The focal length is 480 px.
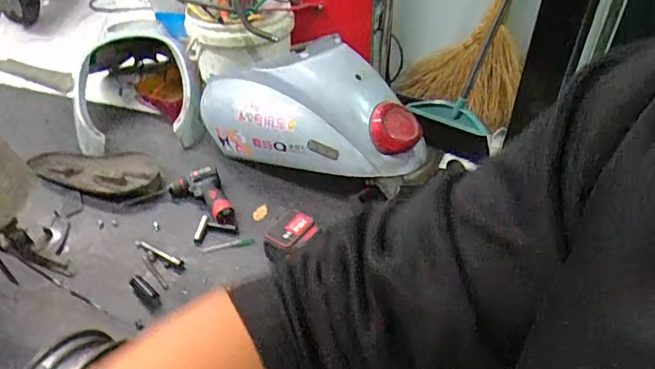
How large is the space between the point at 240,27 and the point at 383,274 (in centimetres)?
99.9

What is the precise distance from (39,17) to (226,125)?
4.530ft

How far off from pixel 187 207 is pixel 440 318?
100.6 centimetres

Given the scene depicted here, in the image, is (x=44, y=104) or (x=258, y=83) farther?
(x=44, y=104)

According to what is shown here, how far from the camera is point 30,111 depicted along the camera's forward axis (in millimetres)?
1495

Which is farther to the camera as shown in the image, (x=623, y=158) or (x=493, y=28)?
(x=493, y=28)

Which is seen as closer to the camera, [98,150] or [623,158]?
[623,158]

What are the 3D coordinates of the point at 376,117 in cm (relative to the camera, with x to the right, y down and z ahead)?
(11.5, -15.6, 110.7)

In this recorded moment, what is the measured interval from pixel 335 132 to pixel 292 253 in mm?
290

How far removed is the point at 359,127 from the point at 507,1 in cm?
139.3

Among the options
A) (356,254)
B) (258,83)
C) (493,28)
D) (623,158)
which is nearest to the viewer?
(623,158)

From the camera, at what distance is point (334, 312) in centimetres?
27.6

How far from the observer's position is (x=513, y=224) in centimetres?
23.8

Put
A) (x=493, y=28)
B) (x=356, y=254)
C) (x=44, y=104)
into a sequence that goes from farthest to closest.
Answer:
(x=493, y=28) → (x=44, y=104) → (x=356, y=254)

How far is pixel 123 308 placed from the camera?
3.147ft

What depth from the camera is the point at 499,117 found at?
1.600m

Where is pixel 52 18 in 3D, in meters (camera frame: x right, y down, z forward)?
(-1.171, -0.708, 2.034)

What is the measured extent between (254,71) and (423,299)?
98.1cm

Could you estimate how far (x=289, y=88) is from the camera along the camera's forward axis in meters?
1.109

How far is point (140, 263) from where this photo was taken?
1063mm

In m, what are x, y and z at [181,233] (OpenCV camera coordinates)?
(-0.344, 0.115, 1.130)

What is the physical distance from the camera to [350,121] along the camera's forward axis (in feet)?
3.566

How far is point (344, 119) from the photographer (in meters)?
1.086
